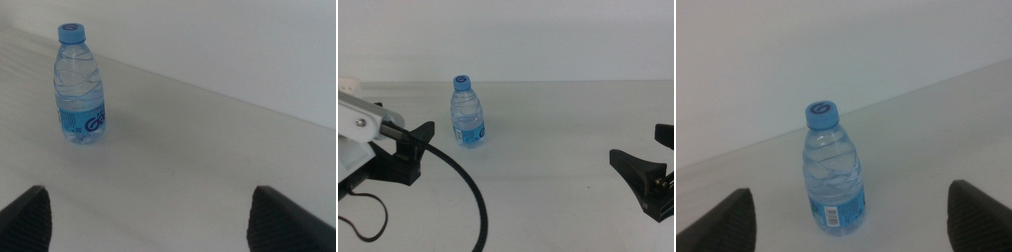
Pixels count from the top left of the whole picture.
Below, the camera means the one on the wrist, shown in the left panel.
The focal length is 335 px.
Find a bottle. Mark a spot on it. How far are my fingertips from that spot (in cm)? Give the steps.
Where the fingertips would meet: at (152, 207), depth ≈ 11.9 cm
Bottle: at (81, 89), depth ≈ 42.0 cm
Forward = object depth − fingertip depth = 42.0 − 11.9 = 30.1 cm
Right of the fingertips ≈ -7.3 cm
Down from the fingertips ≈ -6.8 cm
Straight-line distance = √(forward² + right² + down²) = √(30.1² + (-7.3)² + (-6.8)²) = 31.7 cm
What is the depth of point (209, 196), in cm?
41.1
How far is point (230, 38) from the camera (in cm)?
53.9
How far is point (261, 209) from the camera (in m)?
0.108
